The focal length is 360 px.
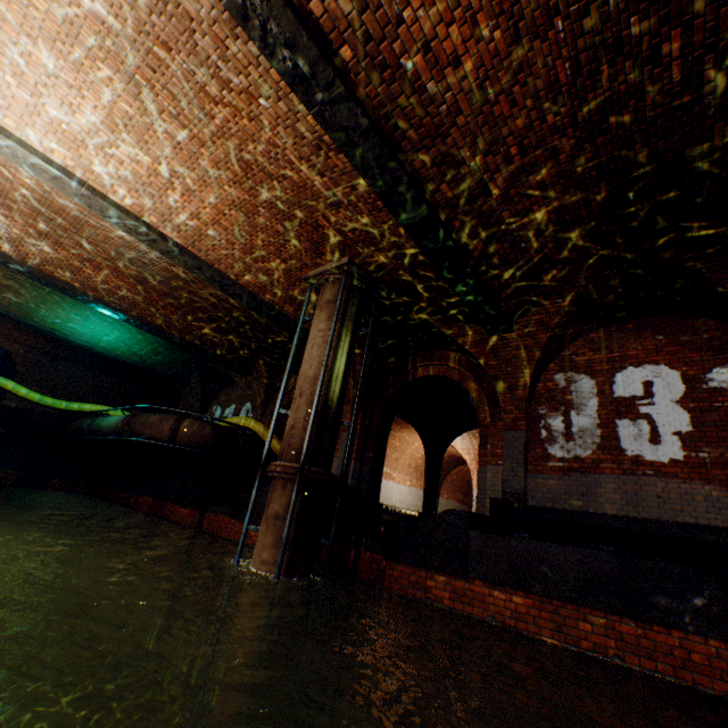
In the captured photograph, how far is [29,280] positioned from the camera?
1102 centimetres

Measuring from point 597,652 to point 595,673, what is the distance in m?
0.23

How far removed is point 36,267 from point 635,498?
14.8 m

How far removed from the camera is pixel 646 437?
692 centimetres

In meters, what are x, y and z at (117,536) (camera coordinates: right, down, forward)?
(-9.10, 6.37, 13.45)

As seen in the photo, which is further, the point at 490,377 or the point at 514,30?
the point at 490,377

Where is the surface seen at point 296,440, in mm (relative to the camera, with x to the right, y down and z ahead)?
(-1233, 1399, 6633)

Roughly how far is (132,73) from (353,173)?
3.18 meters

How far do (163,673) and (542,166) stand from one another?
13.1 meters

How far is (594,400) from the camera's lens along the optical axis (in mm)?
7711

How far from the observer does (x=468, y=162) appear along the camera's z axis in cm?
506

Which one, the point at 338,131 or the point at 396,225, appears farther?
the point at 396,225

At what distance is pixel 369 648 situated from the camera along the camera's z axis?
644 centimetres

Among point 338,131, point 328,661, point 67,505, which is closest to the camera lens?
point 338,131

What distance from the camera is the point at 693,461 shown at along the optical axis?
638 centimetres

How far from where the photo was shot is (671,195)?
5160 millimetres

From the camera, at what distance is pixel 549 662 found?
187 inches

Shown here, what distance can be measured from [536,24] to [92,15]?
200 inches

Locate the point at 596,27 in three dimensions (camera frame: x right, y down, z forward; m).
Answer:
(2.36, -3.41, 3.70)

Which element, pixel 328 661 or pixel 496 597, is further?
pixel 328 661

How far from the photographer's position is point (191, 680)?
840cm

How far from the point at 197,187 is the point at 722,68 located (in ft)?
23.7

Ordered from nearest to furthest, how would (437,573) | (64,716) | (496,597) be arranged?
(496,597)
(437,573)
(64,716)
